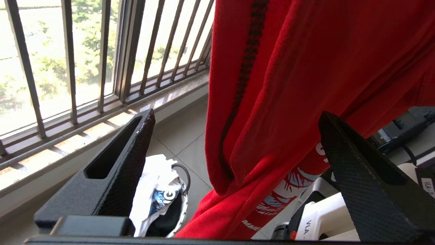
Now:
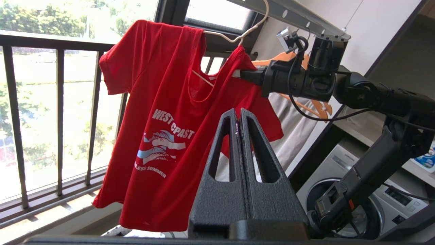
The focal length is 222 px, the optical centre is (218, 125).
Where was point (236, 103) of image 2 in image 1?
out of view
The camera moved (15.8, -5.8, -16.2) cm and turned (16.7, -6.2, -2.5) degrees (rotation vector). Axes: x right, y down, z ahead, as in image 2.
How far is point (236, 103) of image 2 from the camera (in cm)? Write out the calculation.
Match in image 1: out of view, so can't triangulate
Depth by eye ≈ 51.0 cm
